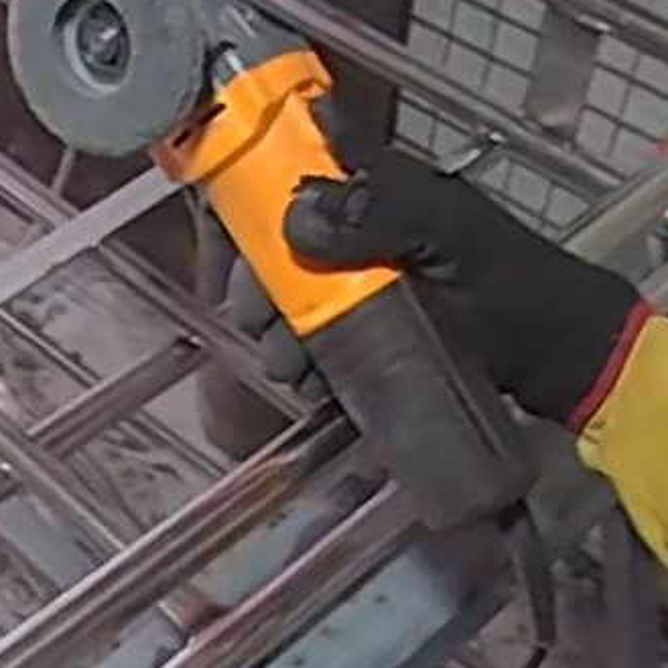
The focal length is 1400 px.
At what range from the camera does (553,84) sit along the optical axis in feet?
3.39

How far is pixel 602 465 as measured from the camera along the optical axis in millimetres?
595

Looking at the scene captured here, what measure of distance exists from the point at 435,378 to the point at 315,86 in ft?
0.42

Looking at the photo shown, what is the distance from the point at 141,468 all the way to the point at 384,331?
5.048 ft

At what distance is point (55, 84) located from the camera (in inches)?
21.57

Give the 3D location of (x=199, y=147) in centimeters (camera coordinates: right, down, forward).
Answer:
(-5.4, -7.5, 56.3)

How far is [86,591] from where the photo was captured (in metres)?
0.54

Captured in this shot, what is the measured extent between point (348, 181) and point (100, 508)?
0.823 ft

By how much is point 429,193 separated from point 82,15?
0.15m

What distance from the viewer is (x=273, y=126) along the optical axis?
0.56m

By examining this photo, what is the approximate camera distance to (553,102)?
41.22 inches

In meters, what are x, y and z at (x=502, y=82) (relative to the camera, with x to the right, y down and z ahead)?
(0.192, -0.292, 1.666)

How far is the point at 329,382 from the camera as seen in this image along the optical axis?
587 mm

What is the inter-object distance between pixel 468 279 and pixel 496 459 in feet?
0.24

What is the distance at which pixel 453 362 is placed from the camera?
57.8 cm

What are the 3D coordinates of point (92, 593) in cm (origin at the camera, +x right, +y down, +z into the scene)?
(-9.5, 10.2, 54.3)

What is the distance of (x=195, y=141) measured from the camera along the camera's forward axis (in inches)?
22.18
